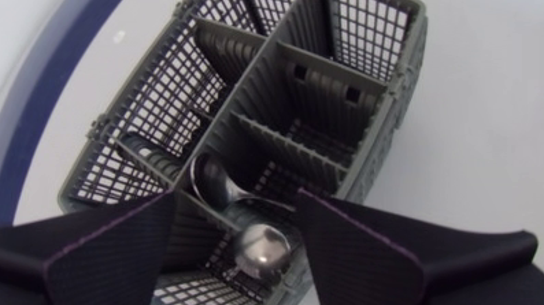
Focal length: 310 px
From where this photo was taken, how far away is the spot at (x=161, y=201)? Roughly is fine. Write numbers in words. Nine centimetres
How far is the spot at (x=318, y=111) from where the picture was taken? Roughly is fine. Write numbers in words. Twenty-two centimetres
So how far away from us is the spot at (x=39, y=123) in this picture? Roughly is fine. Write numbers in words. Six centimetres
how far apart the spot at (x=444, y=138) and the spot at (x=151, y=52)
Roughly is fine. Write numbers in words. Twenty-four centimetres
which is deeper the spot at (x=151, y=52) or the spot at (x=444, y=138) The spot at (x=444, y=138)
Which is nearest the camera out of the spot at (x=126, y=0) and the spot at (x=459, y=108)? The spot at (x=459, y=108)
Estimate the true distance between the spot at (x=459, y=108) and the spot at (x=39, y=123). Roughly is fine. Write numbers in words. Twenty-nine centimetres
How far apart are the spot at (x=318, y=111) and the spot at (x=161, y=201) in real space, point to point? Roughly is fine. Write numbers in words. Fifteen centimetres
